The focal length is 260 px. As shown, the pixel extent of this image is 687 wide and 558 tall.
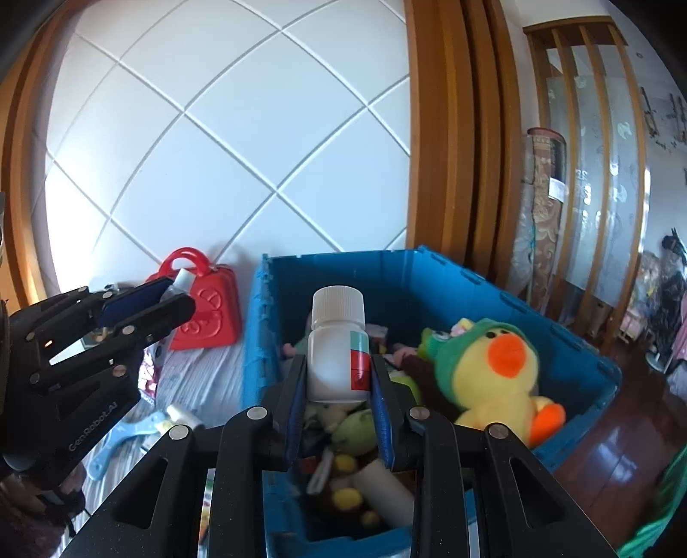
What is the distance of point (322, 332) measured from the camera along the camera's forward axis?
0.364 feet

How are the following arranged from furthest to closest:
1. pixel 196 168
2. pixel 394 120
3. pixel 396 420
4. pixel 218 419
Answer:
pixel 394 120
pixel 196 168
pixel 218 419
pixel 396 420

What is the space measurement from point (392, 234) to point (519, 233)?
1.912 feet

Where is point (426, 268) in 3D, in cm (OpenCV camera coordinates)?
(21.4, -6.1, 62.0)

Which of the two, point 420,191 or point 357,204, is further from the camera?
point 357,204

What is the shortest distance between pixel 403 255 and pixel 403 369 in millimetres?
396

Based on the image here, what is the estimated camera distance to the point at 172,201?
0.69 metres

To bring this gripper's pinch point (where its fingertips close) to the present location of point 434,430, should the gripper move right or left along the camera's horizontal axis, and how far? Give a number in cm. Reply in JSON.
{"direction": "right", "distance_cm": 2.8}

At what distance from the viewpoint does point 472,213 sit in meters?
0.84

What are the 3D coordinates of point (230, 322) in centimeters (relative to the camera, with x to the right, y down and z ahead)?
(-30.9, 8.5, 71.3)

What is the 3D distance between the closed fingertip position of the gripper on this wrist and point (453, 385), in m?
0.18

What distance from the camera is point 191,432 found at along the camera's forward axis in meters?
0.07

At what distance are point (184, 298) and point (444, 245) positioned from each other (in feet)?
2.89

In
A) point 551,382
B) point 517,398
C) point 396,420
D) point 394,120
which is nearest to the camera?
point 396,420

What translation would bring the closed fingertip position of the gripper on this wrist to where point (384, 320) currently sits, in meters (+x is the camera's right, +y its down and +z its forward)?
(0.126, 0.037, 0.585)

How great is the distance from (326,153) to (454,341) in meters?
0.72

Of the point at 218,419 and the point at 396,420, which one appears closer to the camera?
the point at 396,420

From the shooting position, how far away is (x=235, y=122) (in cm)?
64.5

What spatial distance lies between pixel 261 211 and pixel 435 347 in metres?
0.69

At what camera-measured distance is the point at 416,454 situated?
6.5 centimetres

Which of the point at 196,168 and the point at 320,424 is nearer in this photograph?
the point at 320,424

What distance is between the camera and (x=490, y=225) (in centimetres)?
85.5

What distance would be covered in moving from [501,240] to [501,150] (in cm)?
36.7

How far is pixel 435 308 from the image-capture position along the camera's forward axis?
1.924 feet

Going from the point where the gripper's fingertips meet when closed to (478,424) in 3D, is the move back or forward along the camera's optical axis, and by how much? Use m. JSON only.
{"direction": "forward", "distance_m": 0.081}

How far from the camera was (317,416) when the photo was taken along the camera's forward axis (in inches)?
13.17

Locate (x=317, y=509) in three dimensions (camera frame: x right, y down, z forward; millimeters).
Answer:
(-24, 248, 229)
